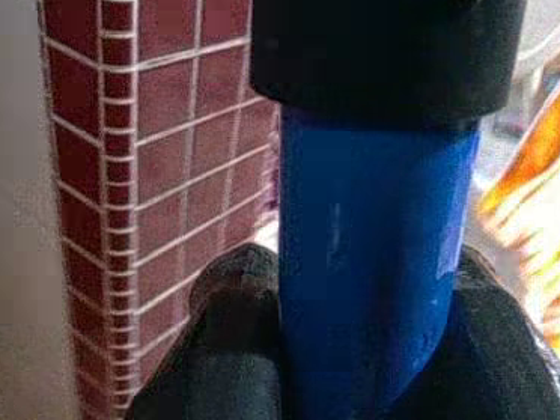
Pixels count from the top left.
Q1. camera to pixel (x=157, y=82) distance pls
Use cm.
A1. I'd estimate 37.8 cm.

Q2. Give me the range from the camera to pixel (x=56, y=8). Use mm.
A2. Estimated at 357 mm.

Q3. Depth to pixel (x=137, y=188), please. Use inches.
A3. I'd estimate 16.2 in.

